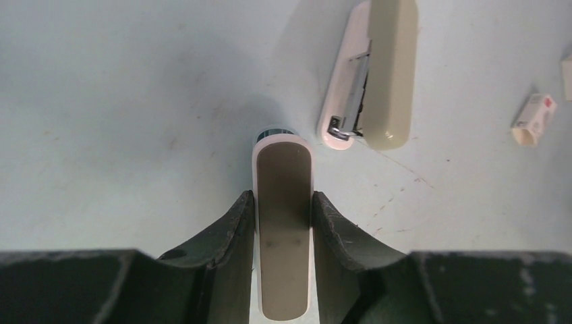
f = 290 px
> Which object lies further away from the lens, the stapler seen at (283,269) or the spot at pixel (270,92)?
The spot at pixel (270,92)
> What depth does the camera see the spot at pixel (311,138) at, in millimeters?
Roughly 203 mm
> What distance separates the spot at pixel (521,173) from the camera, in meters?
Roughly 0.347 m
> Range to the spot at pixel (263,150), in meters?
Roughly 0.127 m
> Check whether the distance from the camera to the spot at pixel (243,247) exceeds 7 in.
No
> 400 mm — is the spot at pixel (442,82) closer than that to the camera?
Yes
